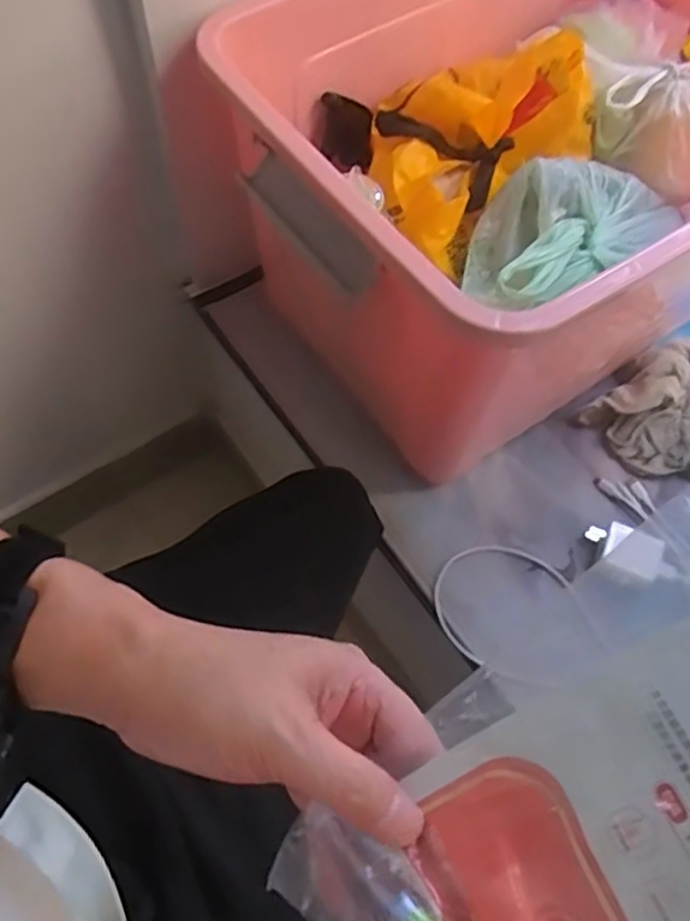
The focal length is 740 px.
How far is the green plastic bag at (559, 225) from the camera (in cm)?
64.8
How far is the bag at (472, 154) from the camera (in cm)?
66.8
